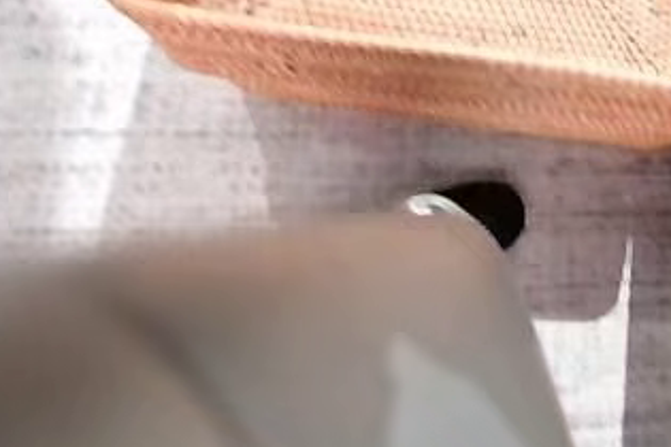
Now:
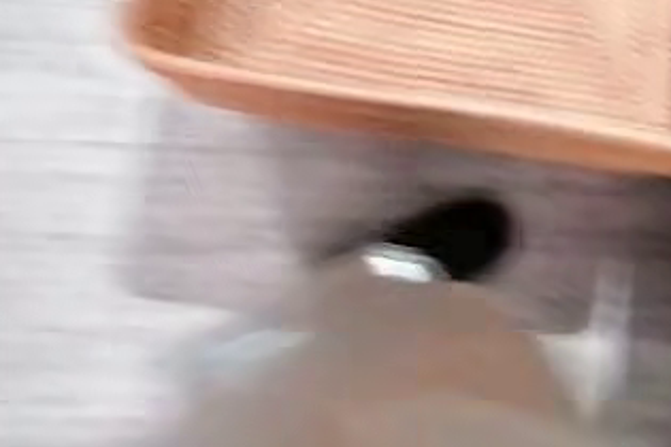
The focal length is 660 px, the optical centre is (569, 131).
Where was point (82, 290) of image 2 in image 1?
hidden
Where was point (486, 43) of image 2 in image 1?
[494, 9]
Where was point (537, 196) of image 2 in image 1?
[548, 177]
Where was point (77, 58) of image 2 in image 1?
[58, 39]
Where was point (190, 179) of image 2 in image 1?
[179, 164]
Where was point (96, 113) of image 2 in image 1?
[78, 96]
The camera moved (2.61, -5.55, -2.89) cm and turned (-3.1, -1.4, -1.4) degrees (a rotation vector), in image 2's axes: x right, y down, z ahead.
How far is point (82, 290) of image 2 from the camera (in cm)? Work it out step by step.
In image 1: hidden, so can't triangulate
Depth by eye ~ 58.1 cm
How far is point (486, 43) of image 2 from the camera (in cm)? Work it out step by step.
In image 1: (494, 9)
Lens distortion: small
Without the rotation = (494, 9) rotated by (3.1, 1.4, 1.4) degrees = (513, -30)
Shift in y = -30 - 43 = -73 px
Pixels from centre = -30 - 131 = -161 px
Depth = (focal length * move down - pixels from centre * move ahead) / shift = (660 * (-5.55) - (-161) * (-2.89)) / (-73) = (-3663 - 465.29) / (-73) = -4128.29 / (-73) = 56.6 cm
